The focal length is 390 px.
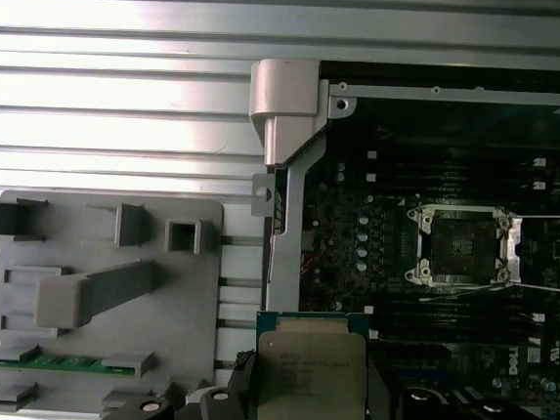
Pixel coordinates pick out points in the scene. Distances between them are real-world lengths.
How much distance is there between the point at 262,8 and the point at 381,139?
0.180 m

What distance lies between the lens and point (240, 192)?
377 millimetres

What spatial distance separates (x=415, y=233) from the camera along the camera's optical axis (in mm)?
346

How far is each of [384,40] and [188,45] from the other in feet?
0.636

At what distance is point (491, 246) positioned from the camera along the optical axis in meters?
0.342

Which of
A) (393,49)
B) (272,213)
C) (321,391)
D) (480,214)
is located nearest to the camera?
(321,391)

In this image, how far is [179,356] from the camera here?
1.199 ft

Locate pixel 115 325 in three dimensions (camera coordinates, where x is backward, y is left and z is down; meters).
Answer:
(-0.369, 0.156, 0.110)

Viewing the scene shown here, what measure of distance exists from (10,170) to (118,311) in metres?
0.178

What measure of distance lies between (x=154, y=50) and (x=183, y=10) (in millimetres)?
49

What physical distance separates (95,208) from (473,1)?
422mm

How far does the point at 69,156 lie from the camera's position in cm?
38.5

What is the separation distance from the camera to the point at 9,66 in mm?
393

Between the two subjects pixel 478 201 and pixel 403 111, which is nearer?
pixel 403 111

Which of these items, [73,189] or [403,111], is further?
[73,189]

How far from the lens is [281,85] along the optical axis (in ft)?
0.676

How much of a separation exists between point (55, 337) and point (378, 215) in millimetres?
318

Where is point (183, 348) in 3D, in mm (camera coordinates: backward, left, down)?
(-366, 91, 131)

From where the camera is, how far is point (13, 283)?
370 millimetres

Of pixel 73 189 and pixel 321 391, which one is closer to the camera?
pixel 321 391

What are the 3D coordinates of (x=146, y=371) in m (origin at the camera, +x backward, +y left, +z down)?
(-0.356, 0.123, 0.149)

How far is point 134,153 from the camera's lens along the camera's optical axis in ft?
1.255

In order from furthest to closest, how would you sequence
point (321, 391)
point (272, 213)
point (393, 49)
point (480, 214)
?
point (393, 49)
point (480, 214)
point (272, 213)
point (321, 391)
